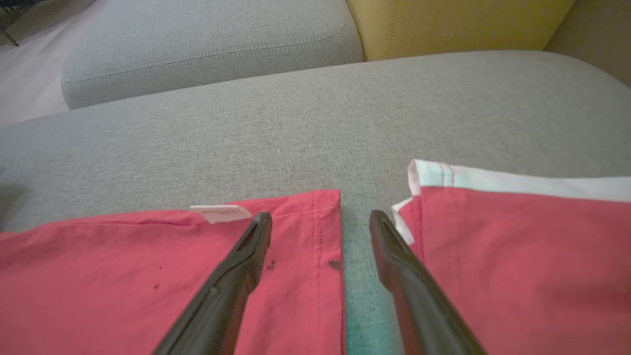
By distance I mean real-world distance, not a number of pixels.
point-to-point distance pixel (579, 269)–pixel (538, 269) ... 0.017 metres.
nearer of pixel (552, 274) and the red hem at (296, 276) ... Pixel (552, 274).
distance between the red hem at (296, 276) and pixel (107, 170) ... 0.186 metres.
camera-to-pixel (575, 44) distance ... 0.344 metres.
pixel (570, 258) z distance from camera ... 0.098 metres.
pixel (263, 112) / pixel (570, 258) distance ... 0.228 metres.
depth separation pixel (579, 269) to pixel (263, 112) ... 0.131 metres.
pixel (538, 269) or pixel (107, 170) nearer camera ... Pixel (538, 269).
